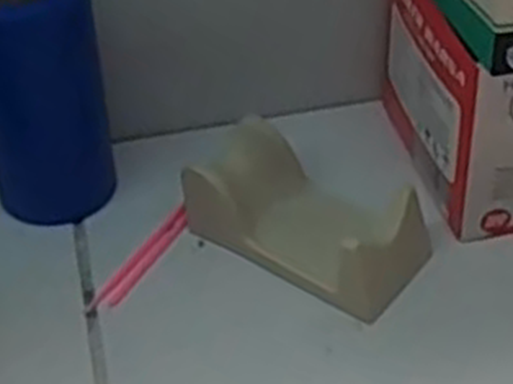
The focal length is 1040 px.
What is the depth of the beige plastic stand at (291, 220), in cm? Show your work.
Edges: (186, 167), (409, 283)
True size ≈ 10.0 cm
Size in the image = √((409 − 186)² + (283 − 167)²) = 251 px
Depth = focal length × true size ÷ size in the image = 1040 × 10.0 ÷ 251 = 41.4 cm
